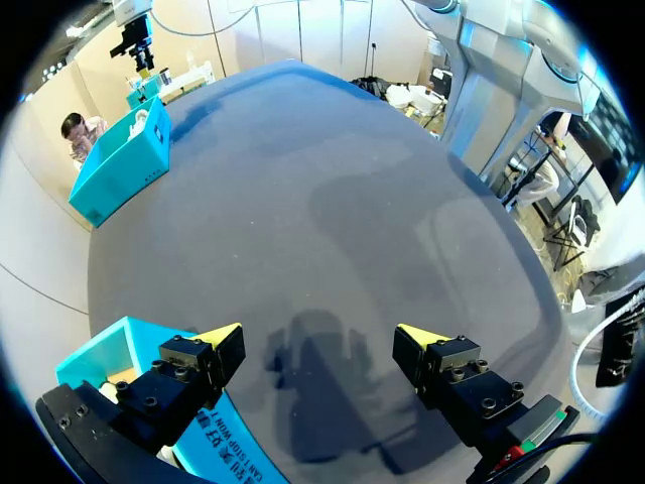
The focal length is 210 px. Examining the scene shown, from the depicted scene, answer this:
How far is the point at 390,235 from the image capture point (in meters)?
0.32

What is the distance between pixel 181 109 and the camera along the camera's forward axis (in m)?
0.59

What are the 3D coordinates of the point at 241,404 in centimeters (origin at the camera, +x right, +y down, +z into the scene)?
(-10.6, 21.1, 21.2)

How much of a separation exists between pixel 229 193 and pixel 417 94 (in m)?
2.44

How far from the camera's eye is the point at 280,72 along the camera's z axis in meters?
0.69

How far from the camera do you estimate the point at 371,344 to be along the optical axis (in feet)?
0.82

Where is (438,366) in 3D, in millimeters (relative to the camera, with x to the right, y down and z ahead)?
(45, 46, 63)

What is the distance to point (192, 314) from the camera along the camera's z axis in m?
0.27

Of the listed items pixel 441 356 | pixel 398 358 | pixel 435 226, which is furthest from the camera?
pixel 435 226

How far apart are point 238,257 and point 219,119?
48.0cm

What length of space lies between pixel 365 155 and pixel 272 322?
35.4cm

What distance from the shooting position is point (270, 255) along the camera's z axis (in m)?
0.31

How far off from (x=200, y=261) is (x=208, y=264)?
1.8cm

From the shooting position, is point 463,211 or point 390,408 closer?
point 390,408

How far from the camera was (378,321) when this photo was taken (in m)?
0.27

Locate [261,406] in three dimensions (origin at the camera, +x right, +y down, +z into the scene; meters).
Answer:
(-0.077, 0.209, 0.213)

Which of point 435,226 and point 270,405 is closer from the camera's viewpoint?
point 270,405

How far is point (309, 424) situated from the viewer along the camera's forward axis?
0.668 ft

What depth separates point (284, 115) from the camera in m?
0.49

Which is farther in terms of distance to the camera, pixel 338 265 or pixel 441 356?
pixel 338 265

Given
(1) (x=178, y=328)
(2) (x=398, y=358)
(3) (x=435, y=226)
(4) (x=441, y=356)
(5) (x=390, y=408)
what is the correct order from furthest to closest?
(3) (x=435, y=226) > (1) (x=178, y=328) > (5) (x=390, y=408) > (2) (x=398, y=358) > (4) (x=441, y=356)

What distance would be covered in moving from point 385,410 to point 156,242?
47.3 cm

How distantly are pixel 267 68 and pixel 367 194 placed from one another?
925 millimetres
